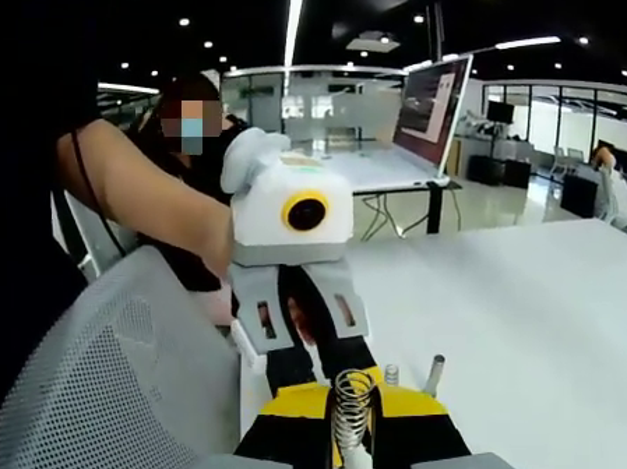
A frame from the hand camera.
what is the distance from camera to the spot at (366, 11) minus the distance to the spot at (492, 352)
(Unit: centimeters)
350.8
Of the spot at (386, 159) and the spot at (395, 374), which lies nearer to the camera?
spot at (395, 374)
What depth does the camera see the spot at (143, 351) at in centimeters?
20.7
